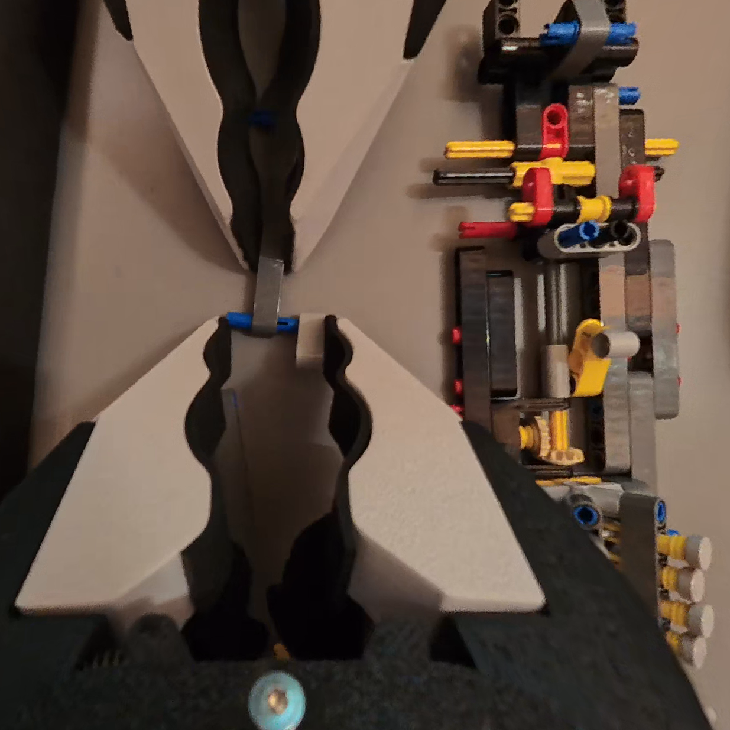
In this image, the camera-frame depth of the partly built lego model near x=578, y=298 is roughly 0.164 m.
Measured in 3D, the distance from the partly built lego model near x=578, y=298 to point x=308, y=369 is 0.087 m.
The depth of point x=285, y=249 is 0.144 m.
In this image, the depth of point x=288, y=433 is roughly 0.151 m.
